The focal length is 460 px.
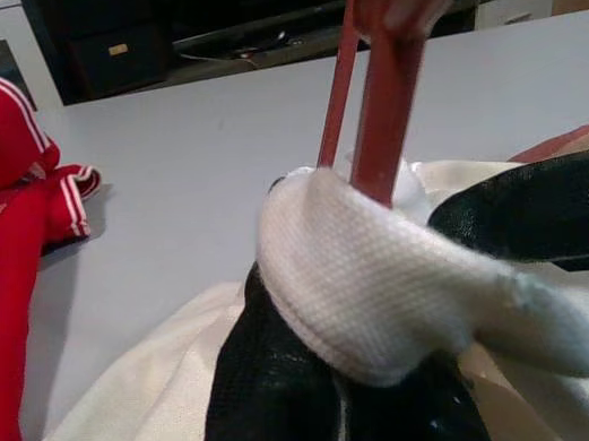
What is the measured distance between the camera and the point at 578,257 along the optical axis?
10.7cm

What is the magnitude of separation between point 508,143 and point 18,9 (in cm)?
118.4

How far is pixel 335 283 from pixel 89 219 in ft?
1.20

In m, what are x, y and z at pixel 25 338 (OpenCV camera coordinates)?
(-0.130, 0.057, 0.219)

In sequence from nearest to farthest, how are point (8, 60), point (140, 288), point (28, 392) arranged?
point (28, 392)
point (140, 288)
point (8, 60)

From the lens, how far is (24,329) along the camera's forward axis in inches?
8.72

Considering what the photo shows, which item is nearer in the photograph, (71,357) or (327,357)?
(327,357)

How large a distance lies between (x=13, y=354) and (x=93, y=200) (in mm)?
224

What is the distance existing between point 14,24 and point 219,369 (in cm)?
131.9

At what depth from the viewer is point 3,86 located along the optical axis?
0.31m

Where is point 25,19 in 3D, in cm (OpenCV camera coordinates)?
(-65.2, -48.7, 109.9)

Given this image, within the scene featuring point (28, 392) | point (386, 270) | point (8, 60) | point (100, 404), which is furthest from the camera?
point (8, 60)

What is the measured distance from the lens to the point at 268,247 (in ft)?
0.20

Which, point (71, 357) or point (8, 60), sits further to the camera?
point (8, 60)

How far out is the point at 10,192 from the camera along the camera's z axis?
0.31 metres

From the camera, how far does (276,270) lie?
0.06 metres

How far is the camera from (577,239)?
0.343 ft

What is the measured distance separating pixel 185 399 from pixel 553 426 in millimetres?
84

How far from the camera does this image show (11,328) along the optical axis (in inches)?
8.57

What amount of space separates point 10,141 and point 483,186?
12.10 inches

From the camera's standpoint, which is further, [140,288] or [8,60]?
[8,60]

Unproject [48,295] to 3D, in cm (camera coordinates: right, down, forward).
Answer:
(-15.8, 4.8, 28.9)

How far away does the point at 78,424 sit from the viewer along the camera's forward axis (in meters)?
0.16
